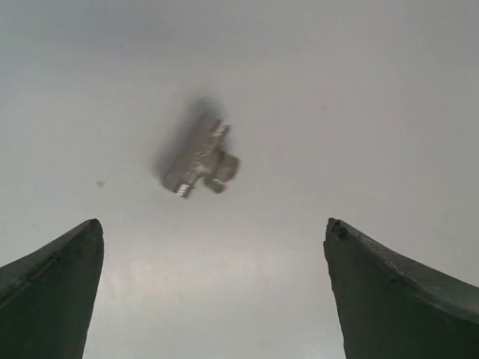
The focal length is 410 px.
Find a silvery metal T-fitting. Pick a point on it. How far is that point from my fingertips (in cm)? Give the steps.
Where the fingertips would meet: at (213, 230), depth ≈ 14.9 cm
Silvery metal T-fitting: at (203, 161), depth ≈ 24.2 cm
Ahead = object depth − fingertip depth = 24.2 − 14.9 = 9.3 cm
Right of the fingertips ≈ -0.7 cm
Down from the fingertips ≈ -3.0 cm
Straight-line distance = √(ahead² + right² + down²) = √(9.3² + (-0.7)² + (-3.0)²) = 9.8 cm
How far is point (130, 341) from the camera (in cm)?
27.0
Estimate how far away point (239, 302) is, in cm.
29.4
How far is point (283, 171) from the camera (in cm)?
28.4
